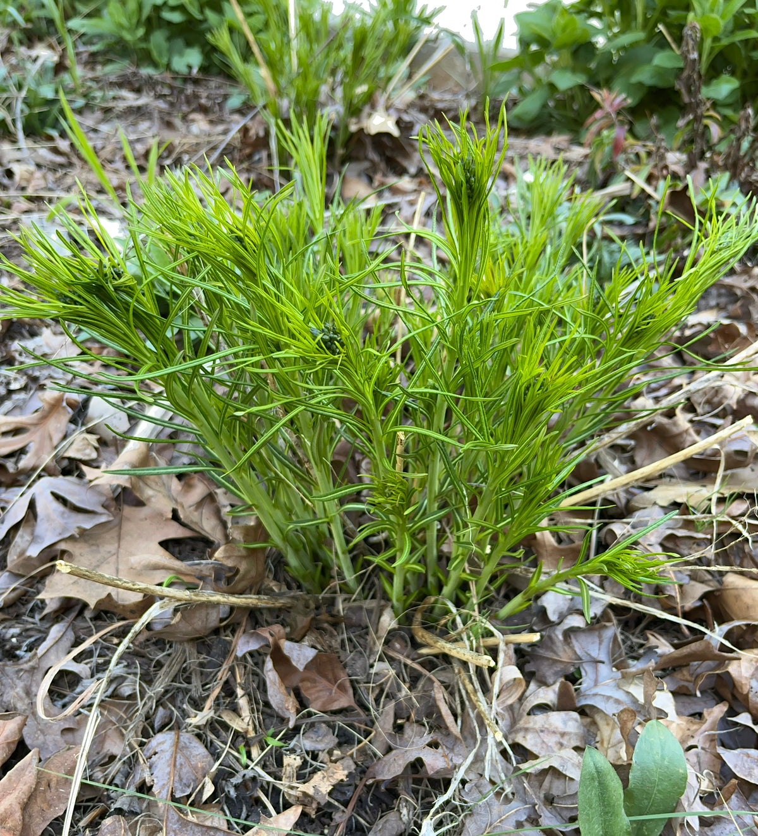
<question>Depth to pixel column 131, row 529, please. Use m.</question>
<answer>That's 0.587 metres.</answer>
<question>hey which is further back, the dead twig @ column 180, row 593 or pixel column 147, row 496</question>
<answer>Looks like pixel column 147, row 496.</answer>
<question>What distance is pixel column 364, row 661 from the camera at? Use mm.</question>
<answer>About 534 millimetres.</answer>
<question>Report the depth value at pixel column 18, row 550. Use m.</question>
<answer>Somewhere near 0.578 metres.</answer>
